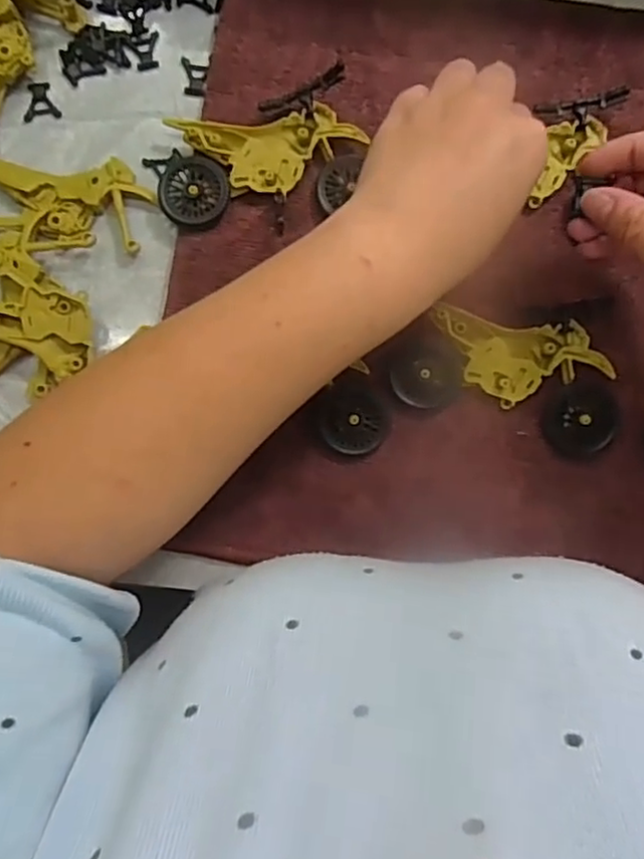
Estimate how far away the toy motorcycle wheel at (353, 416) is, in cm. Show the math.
Edge pixels: (351, 373), (351, 458)
Physical span ≈ 4.4 cm
Span in pixels = 458 - 373 = 85 px
Focal length ≈ 660 px
Depth = focal length * physical span / span in pixels = 660 * 4.4 / 85 = 34.2 cm
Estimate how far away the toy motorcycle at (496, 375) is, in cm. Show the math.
Edge pixels: (393, 346), (617, 419)
Physical span ≈ 12.4 cm
Span in pixels = sqrt((617 - 393)^2 + (419 - 346)^2) = 236 px
Depth = focal length * physical span / span in pixels = 660 * 12.4 / 236 = 34.7 cm
